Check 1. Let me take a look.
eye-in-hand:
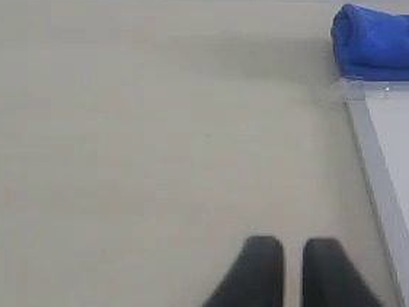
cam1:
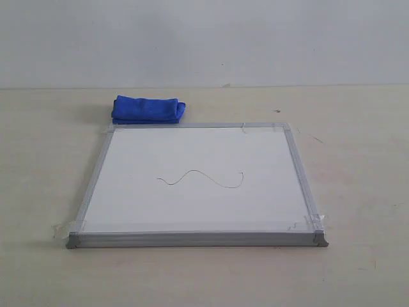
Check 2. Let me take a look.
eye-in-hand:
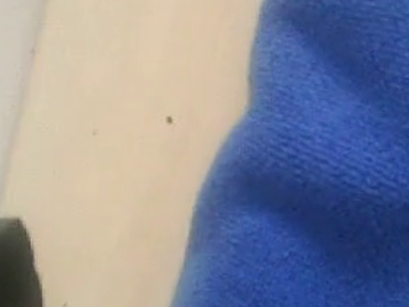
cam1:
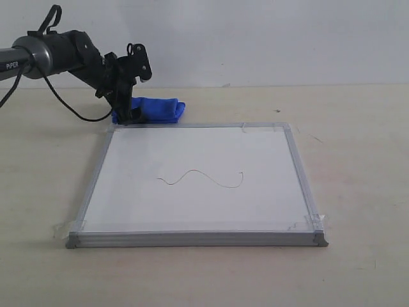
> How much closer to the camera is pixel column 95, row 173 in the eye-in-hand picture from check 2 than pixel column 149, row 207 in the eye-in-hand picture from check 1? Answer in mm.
219 mm
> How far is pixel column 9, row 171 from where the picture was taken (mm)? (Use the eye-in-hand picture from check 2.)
240 mm
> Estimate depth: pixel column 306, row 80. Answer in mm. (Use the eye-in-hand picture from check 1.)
556 mm
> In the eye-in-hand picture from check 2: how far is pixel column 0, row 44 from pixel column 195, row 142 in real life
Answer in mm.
71 mm
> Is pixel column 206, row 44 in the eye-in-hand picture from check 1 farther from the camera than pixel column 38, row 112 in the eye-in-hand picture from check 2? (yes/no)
yes
